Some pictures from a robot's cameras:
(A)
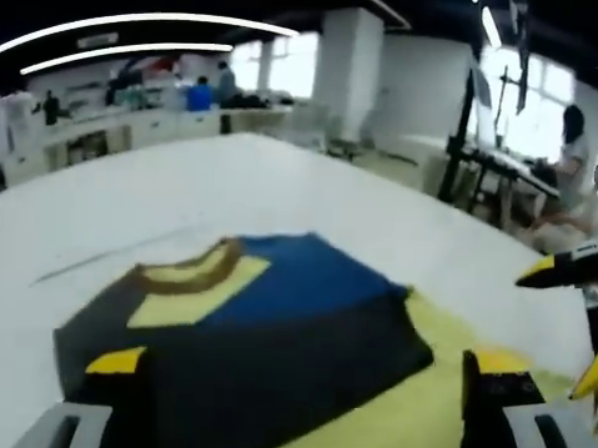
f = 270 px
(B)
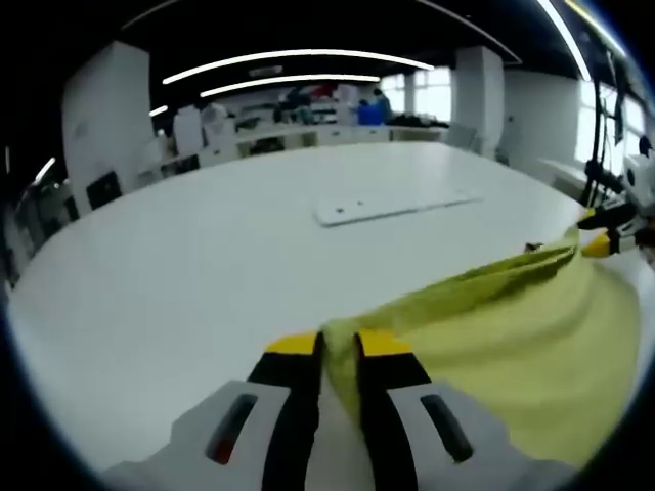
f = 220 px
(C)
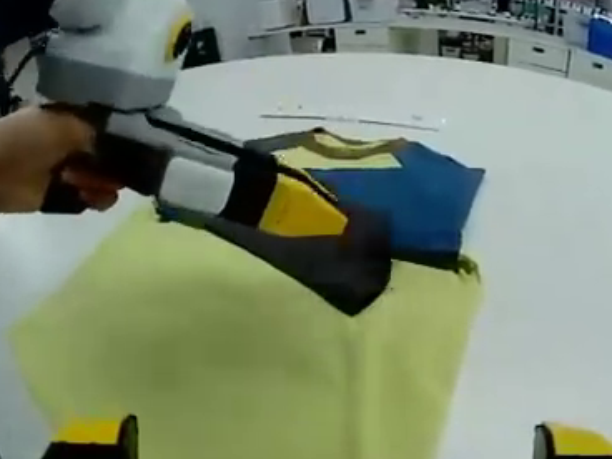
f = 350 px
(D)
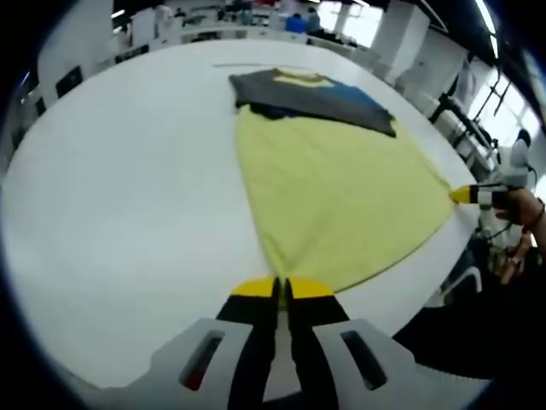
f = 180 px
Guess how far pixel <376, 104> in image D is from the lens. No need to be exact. About 336mm
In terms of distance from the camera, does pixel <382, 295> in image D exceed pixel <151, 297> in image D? Yes
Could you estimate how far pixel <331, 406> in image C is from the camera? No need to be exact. About 169mm
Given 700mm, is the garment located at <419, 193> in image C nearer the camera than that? Yes
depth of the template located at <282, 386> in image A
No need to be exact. About 161mm
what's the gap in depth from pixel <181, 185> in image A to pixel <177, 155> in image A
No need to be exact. About 201mm
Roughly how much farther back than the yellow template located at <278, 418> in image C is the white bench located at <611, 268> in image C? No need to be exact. About 38mm
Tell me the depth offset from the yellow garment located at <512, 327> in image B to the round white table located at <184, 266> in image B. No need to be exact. About 94mm
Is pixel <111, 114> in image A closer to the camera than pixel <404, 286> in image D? No
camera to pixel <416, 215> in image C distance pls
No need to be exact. About 282mm
